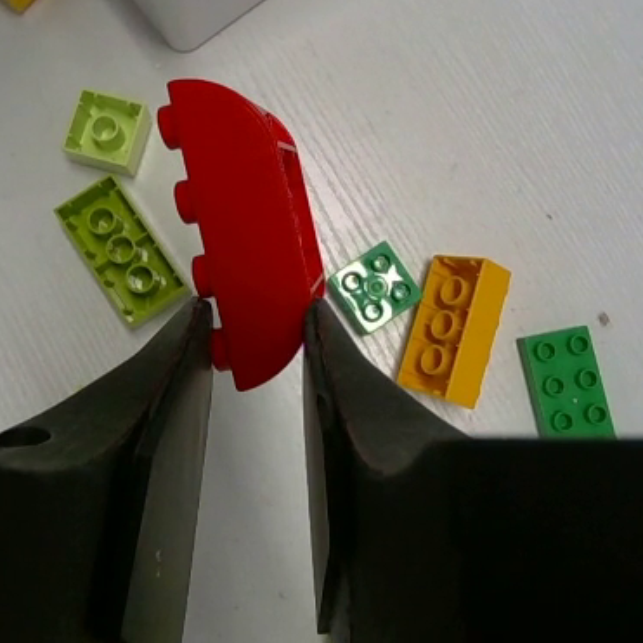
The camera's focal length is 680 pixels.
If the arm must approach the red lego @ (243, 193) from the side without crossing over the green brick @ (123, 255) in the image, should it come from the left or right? right
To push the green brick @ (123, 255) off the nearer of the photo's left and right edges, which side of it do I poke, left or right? right
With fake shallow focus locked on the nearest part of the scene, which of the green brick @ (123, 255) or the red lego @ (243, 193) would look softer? the green brick
